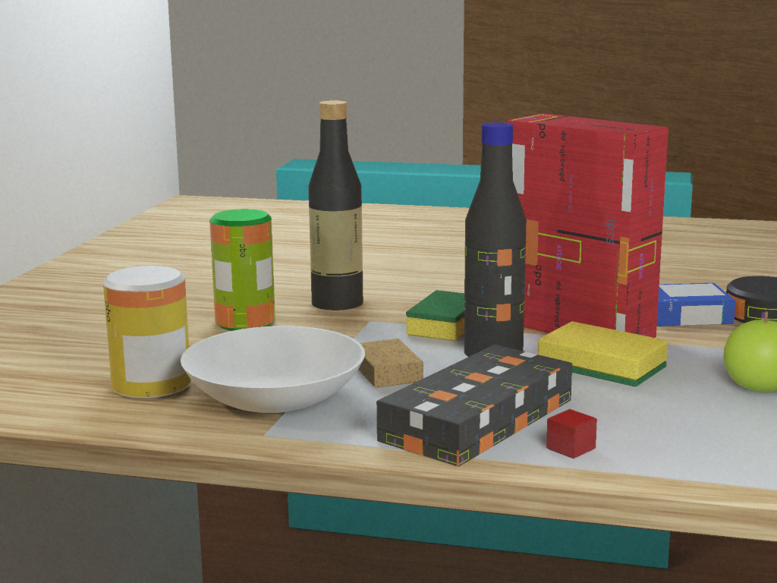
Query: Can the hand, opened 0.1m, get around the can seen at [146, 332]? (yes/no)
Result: Yes.
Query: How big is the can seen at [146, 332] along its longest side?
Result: 0.12m.
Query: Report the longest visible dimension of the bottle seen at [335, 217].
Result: 0.23m.
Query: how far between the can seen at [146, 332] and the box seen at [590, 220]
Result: 0.45m.
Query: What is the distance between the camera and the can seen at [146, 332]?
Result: 1.08m.
